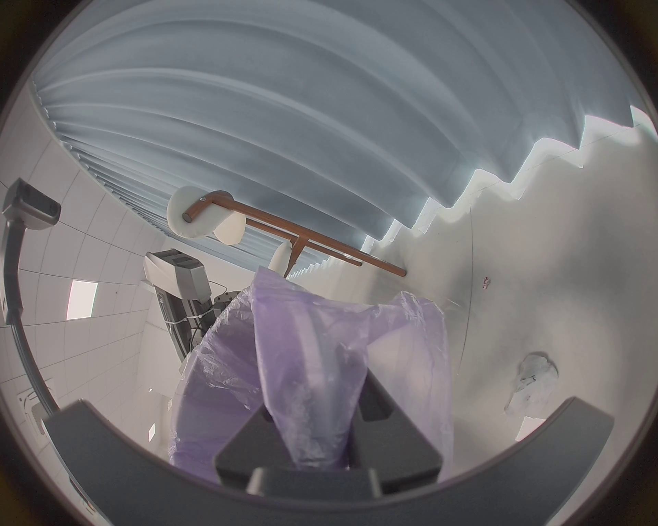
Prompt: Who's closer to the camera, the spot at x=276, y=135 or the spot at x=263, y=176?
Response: The spot at x=276, y=135

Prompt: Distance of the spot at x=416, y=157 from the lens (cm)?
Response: 39.2cm

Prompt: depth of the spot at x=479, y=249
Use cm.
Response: 38.6cm

